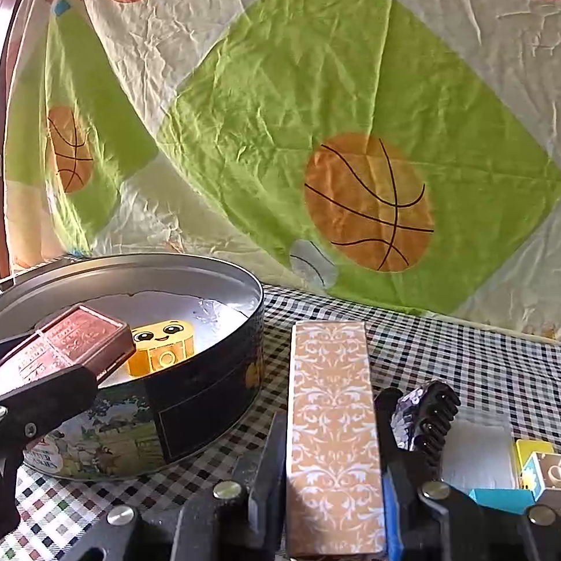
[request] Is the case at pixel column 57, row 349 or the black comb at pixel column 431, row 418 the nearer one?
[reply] case
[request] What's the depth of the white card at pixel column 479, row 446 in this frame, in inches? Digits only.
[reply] 8.2
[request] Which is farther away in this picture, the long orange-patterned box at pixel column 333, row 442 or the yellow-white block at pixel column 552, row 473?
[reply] yellow-white block
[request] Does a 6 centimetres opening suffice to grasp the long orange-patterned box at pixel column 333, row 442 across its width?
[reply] yes
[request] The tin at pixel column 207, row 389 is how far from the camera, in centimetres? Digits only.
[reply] 19.9
